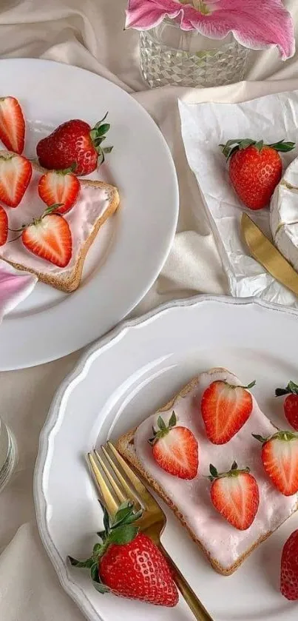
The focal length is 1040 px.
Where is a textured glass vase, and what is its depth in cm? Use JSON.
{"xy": [189, 58], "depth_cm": 76.8}
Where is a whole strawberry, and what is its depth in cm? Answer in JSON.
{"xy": [129, 562], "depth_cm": 56.1}
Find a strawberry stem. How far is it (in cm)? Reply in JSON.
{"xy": [109, 537], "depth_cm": 56.8}
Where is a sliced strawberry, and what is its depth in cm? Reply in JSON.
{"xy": [235, 496], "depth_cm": 59.3}
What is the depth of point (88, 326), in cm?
65.6
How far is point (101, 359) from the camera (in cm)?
64.5
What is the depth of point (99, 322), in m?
0.66
